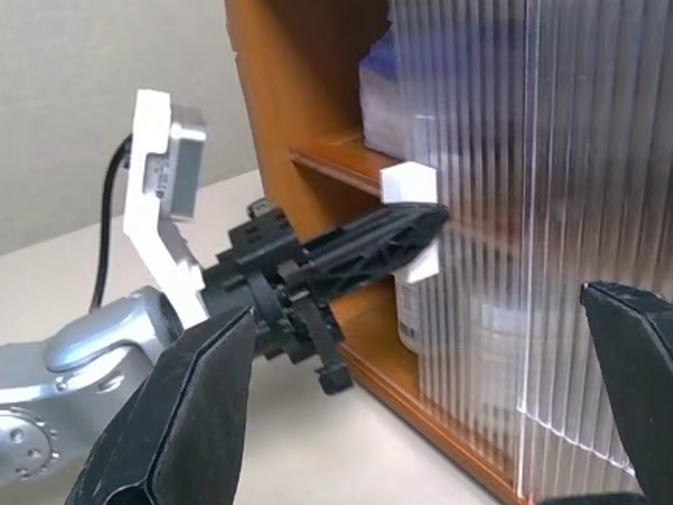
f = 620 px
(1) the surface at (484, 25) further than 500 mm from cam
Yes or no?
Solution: no
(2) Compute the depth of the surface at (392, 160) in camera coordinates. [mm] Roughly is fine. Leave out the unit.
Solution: 342
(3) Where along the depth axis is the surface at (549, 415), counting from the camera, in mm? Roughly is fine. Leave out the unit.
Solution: 271
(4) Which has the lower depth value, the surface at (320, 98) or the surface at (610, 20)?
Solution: surface at (610, 20)
